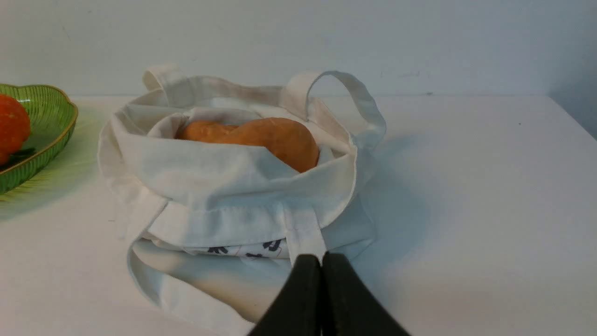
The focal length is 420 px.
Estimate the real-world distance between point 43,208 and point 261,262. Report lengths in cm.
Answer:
Roughly 22.7 centimeters in a straight line.
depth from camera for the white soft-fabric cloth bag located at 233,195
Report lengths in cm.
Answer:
It's roughly 28.9 centimeters from the lens.
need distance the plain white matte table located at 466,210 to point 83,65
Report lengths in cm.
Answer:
About 53.1 centimeters apart.
